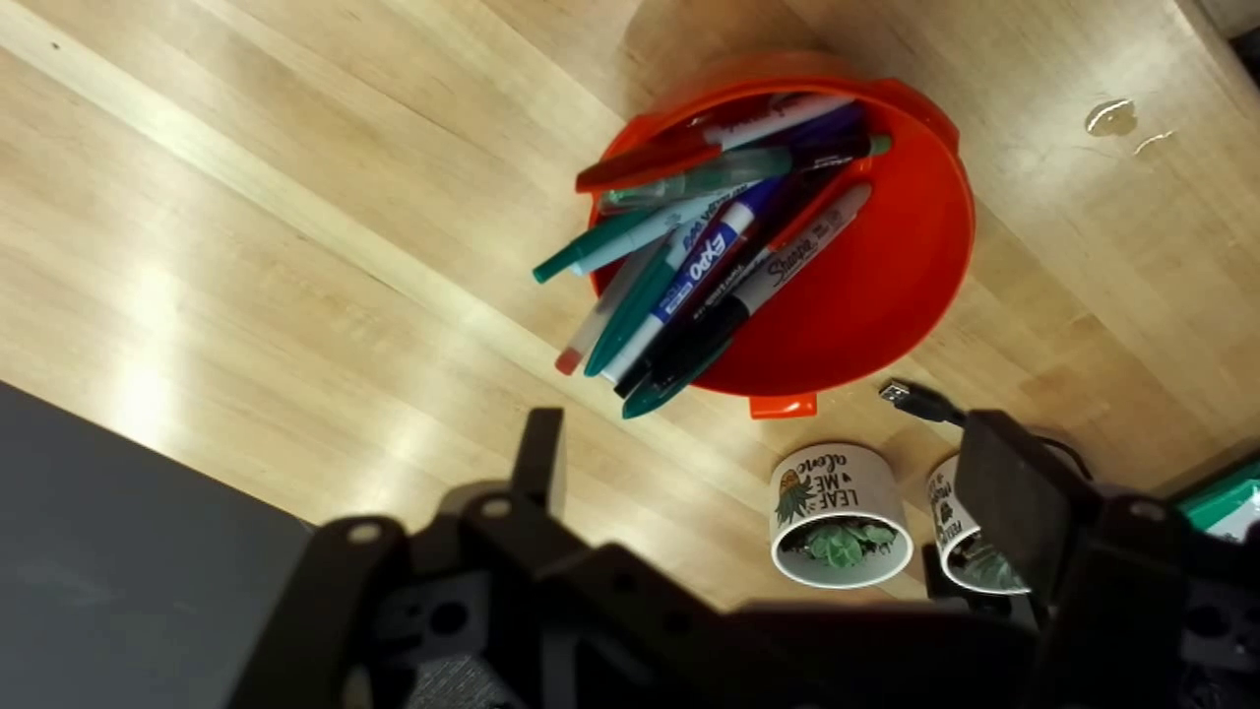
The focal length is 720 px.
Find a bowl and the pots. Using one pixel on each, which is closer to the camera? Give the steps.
Bowl: at (896, 276), depth ≈ 31.0 cm
Pots: at (837, 473), depth ≈ 42.2 cm
Compare the depths: 31.0 < 42.2
Closer to the camera: bowl
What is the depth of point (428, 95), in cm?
31.5
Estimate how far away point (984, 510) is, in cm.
15.0
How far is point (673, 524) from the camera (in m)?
0.513
